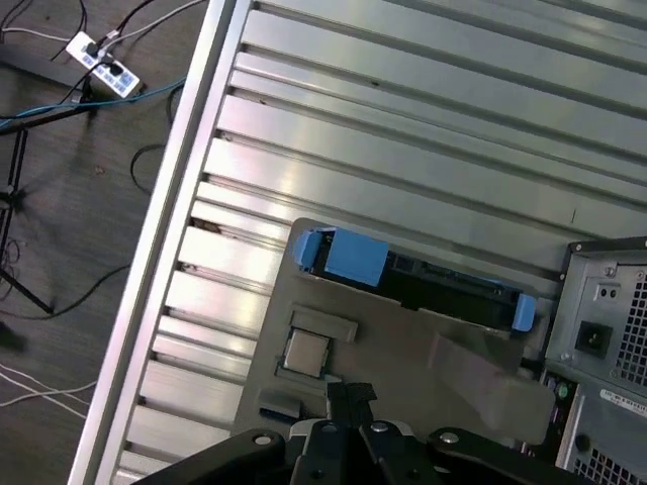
The scene depth at point (59, 375) is 116.4 cm.
For point (48, 349) versus point (93, 417), the deeper object is point (48, 349).
The Euclidean distance from point (204, 303) to point (48, 349) measures 110.8 cm.
